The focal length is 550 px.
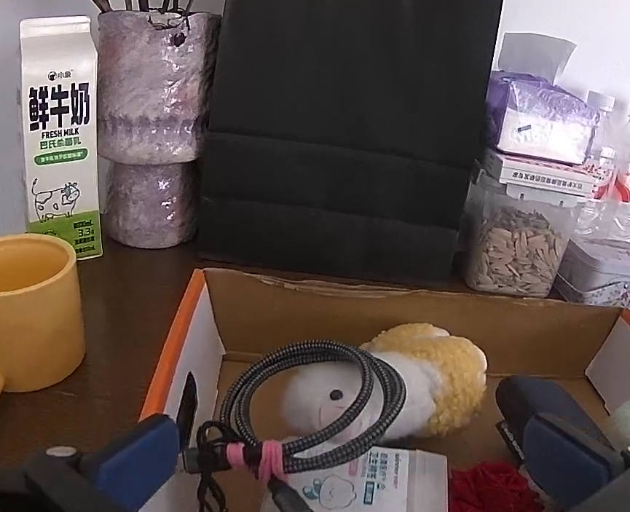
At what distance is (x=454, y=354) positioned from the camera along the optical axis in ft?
0.978

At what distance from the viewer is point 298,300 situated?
0.371 meters

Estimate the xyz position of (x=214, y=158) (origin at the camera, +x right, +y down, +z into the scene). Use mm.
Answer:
(-97, -94, 514)

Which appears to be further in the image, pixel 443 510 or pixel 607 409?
pixel 607 409

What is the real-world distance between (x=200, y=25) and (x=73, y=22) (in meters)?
0.123

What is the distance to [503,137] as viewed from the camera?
1.529 feet

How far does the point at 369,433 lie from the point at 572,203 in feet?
1.205

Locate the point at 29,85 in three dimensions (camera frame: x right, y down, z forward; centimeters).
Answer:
(-25.3, -15.2, 41.7)

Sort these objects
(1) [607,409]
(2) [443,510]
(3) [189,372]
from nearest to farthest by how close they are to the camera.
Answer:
(2) [443,510]
(3) [189,372]
(1) [607,409]

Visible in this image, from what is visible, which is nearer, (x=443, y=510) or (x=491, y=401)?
(x=443, y=510)

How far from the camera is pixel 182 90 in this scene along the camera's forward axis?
0.489 meters

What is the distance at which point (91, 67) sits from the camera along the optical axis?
0.444m

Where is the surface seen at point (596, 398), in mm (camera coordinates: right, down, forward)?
(223, 112, 382)

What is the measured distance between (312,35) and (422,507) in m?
0.405

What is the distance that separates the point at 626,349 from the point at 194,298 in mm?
320

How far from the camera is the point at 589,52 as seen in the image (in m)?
0.553

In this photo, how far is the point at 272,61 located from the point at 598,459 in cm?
45.5

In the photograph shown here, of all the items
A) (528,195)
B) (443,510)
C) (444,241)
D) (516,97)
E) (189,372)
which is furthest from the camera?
(444,241)

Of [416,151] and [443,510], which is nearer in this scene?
[443,510]

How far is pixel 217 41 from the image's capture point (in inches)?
19.73

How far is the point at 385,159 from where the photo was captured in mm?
505

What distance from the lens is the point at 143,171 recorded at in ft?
1.714

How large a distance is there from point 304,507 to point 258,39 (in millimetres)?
405
